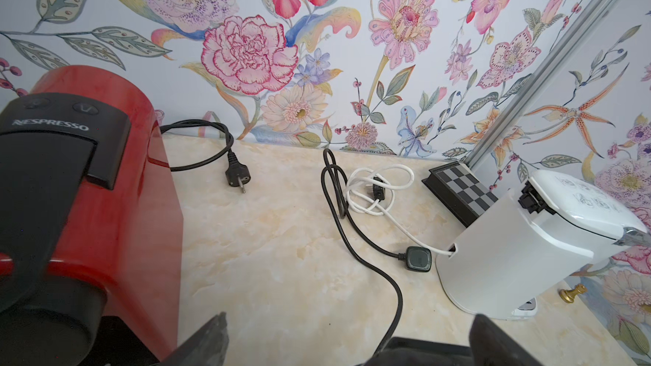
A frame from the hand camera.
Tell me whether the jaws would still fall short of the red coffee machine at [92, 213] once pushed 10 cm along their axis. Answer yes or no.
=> No.
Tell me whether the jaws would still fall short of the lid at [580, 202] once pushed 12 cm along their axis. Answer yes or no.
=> Yes.
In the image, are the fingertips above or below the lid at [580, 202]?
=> Below.
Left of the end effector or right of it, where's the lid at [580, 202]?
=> Right.
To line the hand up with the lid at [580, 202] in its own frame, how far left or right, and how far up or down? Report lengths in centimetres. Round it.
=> Right: 29 cm / down: 7 cm.
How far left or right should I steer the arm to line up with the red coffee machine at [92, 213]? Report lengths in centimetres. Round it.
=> Left: 15 cm.
